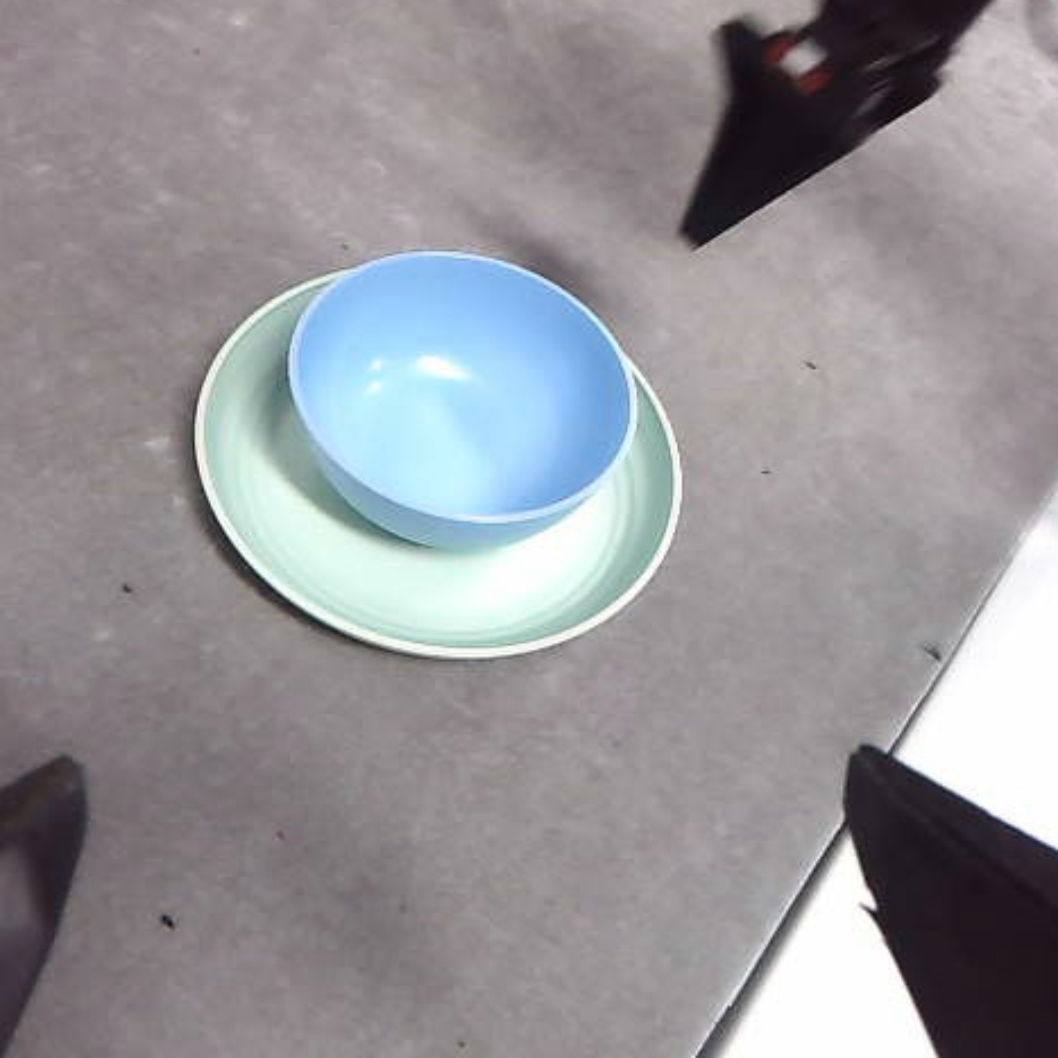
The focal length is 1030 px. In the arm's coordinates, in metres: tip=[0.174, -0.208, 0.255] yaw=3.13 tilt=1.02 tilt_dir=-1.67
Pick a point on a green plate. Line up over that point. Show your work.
Green plate: at (411, 603)
Spot straight below the gripper: below the image
Offset right in the image ≈ 0.006 m
Offset up in the image ≈ 0.170 m
Image right, in the arm's axes = (cos(yaw), sin(yaw)) = (cos(3.13), sin(3.13)) = (-1.000, 0.012)
Image up, in the arm's axes = (-sin(yaw), cos(yaw)) = (-0.012, -1.000)
Move = offset right × image right + offset up × image up = 0.006 × (-1.000, 0.012) + 0.170 × (-0.012, -1.000) = (-0.008, -0.170) m
Target = tip + move = (0.174, -0.208) + (-0.008, -0.170) = (0.166, -0.378) m
Length of the move = √((-0.008)² + (-0.170)²) = 0.170 m
Lined up before the move (within 0.02 m)? 0.170 ≥ 0.02, so no
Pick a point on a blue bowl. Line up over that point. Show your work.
Blue bowl: at (458, 399)
Spot straight below the gripper: below the image
Offset right in the image ≈ 0.023 m
Offset up in the image ≈ 0.275 m
Image right, in the arm's axes = (cos(yaw), sin(yaw)) = (cos(3.13), sin(3.13)) = (-1.000, 0.012)
Image up, in the arm's axes = (-sin(yaw), cos(yaw)) = (-0.012, -1.000)
Move = offset right × image right + offset up × image up = 0.023 × (-1.000, 0.012) + 0.275 × (-0.012, -1.000) = (-0.026, -0.275) m
Target = tip + move = (0.174, -0.208) + (-0.026, -0.275) = (0.148, -0.483) m
Length of the move = √((-0.026)² + (-0.275)²) = 0.276 m
Lined up before the move (within 0.02 m)? 0.276 ≥ 0.02, so no
